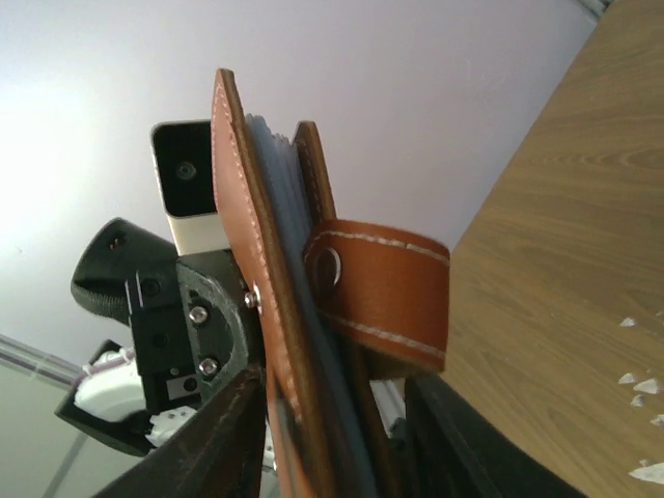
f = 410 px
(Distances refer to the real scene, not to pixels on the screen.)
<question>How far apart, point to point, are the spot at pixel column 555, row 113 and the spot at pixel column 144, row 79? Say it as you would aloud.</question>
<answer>Twenty-five inches.</answer>
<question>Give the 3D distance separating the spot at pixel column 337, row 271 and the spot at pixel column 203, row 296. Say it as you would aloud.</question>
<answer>Three inches.</answer>
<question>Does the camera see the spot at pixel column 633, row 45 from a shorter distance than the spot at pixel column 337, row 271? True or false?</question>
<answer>False.</answer>
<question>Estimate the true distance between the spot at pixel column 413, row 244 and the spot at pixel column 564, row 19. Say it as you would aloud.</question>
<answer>Thirty-three inches.</answer>
